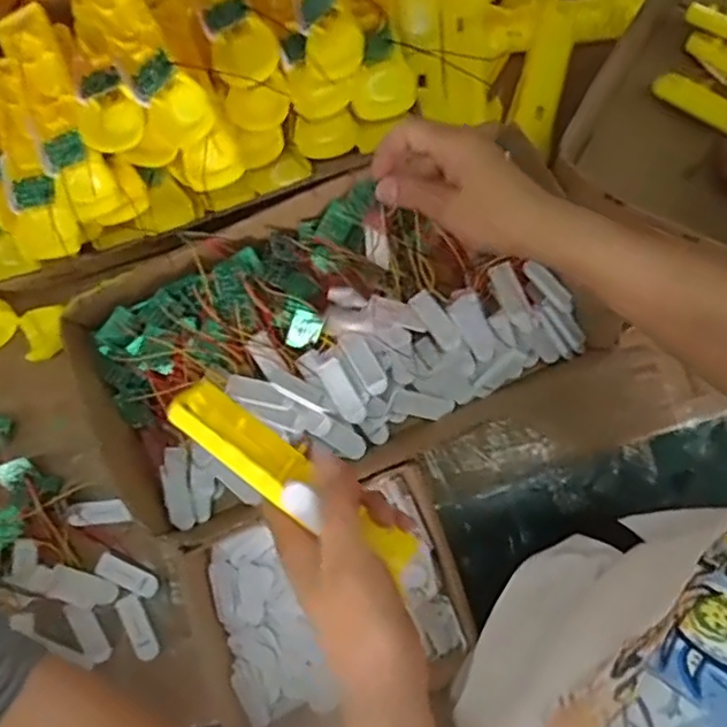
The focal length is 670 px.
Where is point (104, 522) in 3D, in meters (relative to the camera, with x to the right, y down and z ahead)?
(-0.229, 0.140, 0.591)

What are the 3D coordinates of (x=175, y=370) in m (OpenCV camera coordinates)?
(-0.162, 0.006, 0.578)

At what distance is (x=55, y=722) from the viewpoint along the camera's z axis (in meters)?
0.444

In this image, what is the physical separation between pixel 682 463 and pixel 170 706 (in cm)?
50.1

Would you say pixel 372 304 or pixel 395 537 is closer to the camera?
pixel 395 537

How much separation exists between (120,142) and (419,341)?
292mm

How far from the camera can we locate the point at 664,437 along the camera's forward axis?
0.619 meters

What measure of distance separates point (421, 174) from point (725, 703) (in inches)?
13.63

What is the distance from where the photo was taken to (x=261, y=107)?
55.0cm

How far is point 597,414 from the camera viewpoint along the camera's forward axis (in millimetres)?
630

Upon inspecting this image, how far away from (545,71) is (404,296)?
0.841ft

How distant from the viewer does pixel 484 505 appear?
0.611 m

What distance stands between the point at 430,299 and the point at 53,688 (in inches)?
15.85

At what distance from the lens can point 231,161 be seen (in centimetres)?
52.7

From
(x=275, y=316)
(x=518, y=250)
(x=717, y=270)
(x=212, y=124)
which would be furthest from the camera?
(x=275, y=316)

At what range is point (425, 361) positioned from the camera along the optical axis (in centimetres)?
59.9

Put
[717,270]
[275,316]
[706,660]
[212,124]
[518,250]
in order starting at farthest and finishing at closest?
[275,316]
[212,124]
[518,250]
[717,270]
[706,660]

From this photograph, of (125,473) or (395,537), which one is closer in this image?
(395,537)

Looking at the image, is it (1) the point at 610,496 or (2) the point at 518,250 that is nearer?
(2) the point at 518,250

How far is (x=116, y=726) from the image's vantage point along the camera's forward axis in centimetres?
46.2

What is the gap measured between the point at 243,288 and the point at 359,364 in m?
0.116

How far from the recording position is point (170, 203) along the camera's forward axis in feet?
1.920

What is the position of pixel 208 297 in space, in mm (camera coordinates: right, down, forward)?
(-129, -55, 559)
